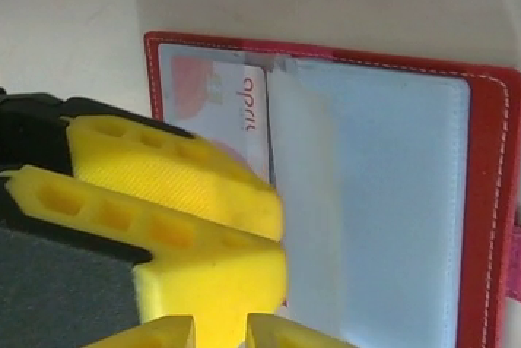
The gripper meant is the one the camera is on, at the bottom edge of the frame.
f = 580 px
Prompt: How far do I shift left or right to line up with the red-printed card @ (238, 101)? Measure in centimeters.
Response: 0.6 cm right

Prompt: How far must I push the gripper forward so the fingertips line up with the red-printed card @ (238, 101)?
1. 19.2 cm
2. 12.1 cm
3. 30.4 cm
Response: 2. 12.1 cm

